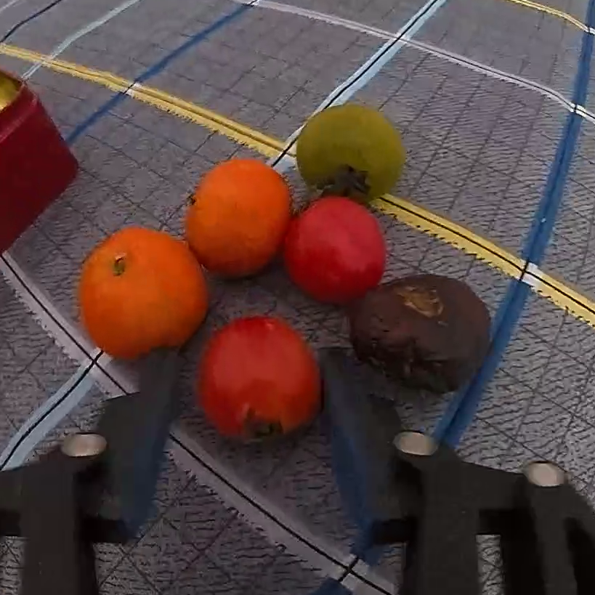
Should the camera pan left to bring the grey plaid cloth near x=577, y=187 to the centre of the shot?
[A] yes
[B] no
[B] no
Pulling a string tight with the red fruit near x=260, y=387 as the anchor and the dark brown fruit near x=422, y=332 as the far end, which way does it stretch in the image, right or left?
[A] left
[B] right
[B] right
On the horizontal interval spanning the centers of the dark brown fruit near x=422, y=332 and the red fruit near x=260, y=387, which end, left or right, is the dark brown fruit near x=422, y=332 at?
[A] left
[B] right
[B] right
